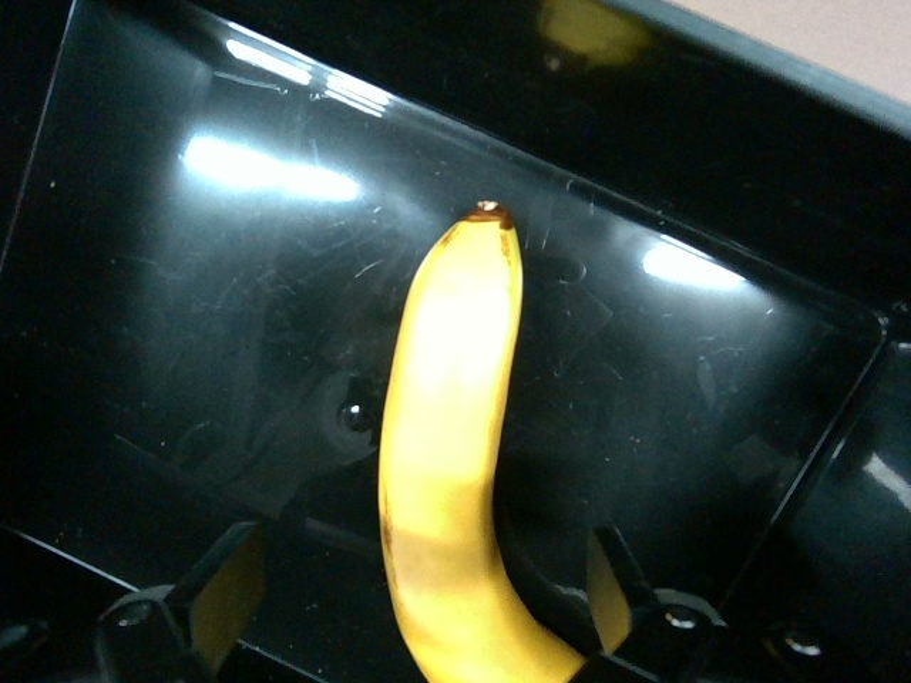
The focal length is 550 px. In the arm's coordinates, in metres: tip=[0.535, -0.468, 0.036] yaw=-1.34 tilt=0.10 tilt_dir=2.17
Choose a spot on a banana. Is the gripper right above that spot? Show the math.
Banana: pixel (449, 470)
Going straight down, the gripper lands at: (425, 556)
Offset right in the image ≈ 0.007 m
Offset up in the image ≈ 0.026 m
Image right, in the arm's axes = (cos(yaw), sin(yaw)) = (cos(-1.34), sin(-1.34)) = (0.229, -0.973)
Image up, in the arm's axes = (-sin(yaw), cos(yaw)) = (0.973, 0.229)
Move = offset right × image right + offset up × image up = 0.007 × (0.229, -0.973) + 0.026 × (0.973, 0.229) = (0.027, -0.001) m
Target = tip + move = (0.535, -0.468) + (0.027, -0.001) = (0.562, -0.469) m
Length of the move = √(0.027² + (-0.001)²) = 0.027 m
Lined up (within 0.02 m)? 0.027 ≥ 0.02, so no
